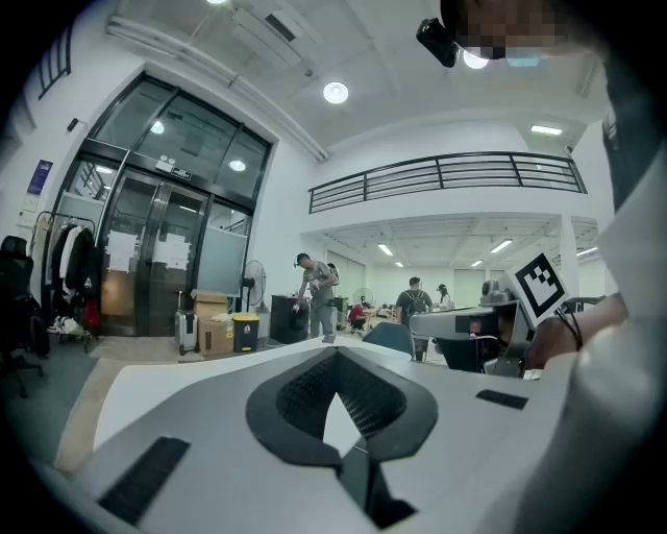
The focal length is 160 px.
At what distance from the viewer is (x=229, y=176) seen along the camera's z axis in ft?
8.60

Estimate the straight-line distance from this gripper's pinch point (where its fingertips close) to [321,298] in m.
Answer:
2.66

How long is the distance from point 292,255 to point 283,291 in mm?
862

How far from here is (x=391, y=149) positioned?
116.03 inches

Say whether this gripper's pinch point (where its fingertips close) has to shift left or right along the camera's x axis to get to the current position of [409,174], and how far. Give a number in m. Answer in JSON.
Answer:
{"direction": "right", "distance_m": 1.519}

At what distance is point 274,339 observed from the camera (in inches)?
106.87

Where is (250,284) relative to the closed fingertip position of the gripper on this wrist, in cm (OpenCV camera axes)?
(-138.8, 18.5, 238.7)

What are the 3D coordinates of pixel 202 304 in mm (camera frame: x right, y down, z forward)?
(-1906, 499, 1918)

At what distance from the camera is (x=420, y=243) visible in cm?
416.3

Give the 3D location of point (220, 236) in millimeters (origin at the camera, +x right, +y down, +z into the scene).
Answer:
(-2078, -633, 2550)

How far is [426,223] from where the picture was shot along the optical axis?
304.7 centimetres

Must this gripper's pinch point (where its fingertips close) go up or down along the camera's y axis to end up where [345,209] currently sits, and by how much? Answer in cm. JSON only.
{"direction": "up", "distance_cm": 134.0}

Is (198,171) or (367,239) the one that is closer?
(198,171)

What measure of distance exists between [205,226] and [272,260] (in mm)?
1416

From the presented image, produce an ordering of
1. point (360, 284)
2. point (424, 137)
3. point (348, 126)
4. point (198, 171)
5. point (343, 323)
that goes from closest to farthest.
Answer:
point (198, 171) < point (424, 137) < point (348, 126) < point (343, 323) < point (360, 284)

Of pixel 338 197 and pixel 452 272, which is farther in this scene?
pixel 452 272

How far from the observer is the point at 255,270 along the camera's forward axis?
112.43 inches

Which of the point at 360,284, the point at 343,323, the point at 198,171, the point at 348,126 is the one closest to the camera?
the point at 198,171

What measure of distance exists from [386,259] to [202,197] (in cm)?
551.3

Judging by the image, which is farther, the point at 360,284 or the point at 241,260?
the point at 360,284

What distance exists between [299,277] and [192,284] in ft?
7.38

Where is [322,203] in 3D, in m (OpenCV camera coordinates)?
(-0.241, -1.657, 3.764)

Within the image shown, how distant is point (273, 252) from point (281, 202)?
46.48 inches

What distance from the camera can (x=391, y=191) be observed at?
9.394ft

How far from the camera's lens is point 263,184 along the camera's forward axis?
10.106ft

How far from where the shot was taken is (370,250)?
17.798ft

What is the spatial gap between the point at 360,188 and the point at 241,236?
2709mm
